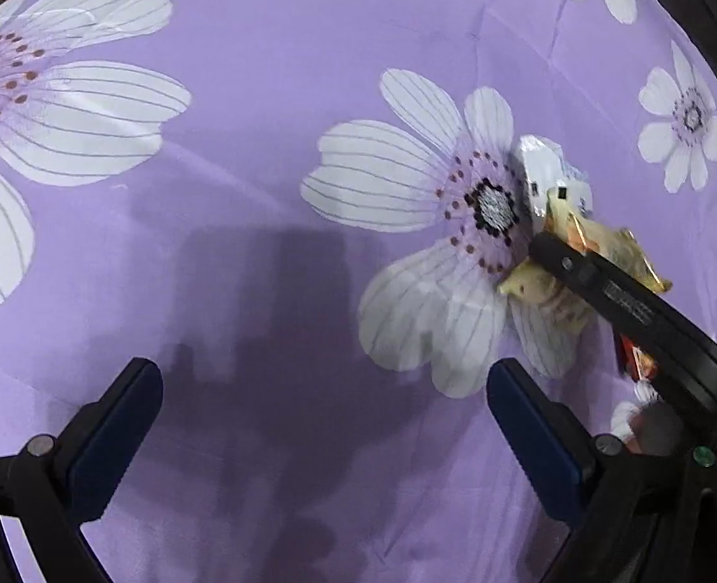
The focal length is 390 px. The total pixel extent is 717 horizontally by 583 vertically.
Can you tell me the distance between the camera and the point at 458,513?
0.553 feet

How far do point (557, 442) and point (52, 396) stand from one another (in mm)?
155

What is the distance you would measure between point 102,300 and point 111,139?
2.87 inches

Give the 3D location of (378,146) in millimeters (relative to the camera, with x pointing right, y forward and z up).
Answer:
(12, 212, 82)

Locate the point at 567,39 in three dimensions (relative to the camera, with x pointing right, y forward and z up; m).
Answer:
(0.267, 0.357, 0.298)

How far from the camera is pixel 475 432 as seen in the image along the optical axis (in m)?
0.187

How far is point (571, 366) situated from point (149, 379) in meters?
0.252

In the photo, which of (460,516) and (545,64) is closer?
(460,516)

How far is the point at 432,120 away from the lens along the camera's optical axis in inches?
9.58

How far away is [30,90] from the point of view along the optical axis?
0.385 feet

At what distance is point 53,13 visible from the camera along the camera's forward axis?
0.127 metres

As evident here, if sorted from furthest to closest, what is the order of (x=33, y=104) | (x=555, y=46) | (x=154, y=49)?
(x=555, y=46)
(x=154, y=49)
(x=33, y=104)

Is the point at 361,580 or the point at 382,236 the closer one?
the point at 361,580

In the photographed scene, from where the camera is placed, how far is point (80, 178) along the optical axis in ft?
0.416

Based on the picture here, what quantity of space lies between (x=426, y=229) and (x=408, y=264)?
0.087ft

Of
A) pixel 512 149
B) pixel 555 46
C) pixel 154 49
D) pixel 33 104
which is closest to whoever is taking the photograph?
pixel 33 104

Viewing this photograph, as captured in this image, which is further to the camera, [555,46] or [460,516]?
[555,46]

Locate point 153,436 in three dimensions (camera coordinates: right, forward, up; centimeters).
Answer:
(-7.2, 11.9, -5.4)

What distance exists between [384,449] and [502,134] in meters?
0.250

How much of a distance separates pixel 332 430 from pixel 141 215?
117 mm

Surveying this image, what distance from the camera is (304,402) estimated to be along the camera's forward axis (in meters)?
0.152

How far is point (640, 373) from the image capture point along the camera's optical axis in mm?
255

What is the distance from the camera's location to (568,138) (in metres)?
0.342
